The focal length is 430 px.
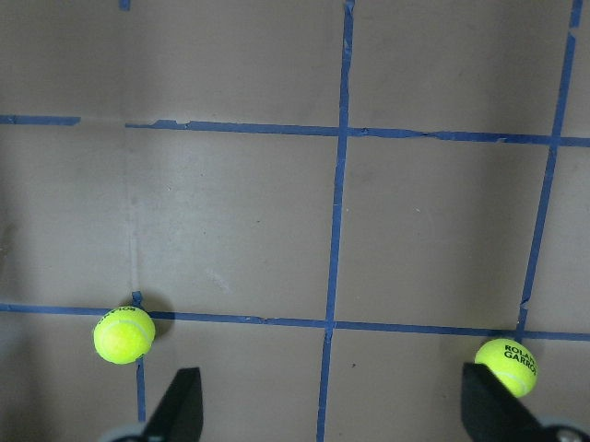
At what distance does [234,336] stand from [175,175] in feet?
0.718

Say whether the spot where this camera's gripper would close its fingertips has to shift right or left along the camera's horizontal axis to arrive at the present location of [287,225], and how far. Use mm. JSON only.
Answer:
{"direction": "left", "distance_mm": 27}

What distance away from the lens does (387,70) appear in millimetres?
468

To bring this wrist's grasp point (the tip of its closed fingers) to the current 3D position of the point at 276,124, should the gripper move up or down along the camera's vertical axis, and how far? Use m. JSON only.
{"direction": "up", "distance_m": 0.167}

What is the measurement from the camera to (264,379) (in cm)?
56.6

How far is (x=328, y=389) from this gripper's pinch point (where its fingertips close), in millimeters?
440

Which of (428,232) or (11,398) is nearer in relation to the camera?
(428,232)

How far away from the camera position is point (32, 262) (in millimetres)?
537

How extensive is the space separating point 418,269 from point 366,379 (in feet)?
0.544

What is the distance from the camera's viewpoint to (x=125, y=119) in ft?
1.611

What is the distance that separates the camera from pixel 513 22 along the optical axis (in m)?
0.453

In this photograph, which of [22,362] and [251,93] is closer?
[251,93]

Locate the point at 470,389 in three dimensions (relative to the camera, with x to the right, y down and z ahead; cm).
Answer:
(5.5, 5.6, 13.7)

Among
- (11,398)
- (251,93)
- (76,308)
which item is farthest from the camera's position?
(11,398)

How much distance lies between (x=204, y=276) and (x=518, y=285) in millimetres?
389

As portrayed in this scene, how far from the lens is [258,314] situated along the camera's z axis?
21.39 inches

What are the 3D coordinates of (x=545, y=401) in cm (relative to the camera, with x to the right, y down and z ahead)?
(32.3, 24.3, 55.9)

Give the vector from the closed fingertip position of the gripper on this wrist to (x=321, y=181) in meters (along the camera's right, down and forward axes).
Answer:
(0.014, -0.103, 0.341)

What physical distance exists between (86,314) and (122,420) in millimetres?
163

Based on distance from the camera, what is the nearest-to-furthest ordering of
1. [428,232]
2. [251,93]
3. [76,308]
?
[251,93] < [428,232] < [76,308]

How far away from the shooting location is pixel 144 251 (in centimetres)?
52.9

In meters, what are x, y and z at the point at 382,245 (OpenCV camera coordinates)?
(0.099, 0.033, 0.516)

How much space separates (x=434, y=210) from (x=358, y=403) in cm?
27.8

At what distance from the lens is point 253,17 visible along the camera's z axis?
1.509ft

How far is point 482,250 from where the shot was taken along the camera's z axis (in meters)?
0.514

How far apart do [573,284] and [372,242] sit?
253 mm

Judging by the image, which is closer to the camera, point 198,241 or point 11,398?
point 198,241
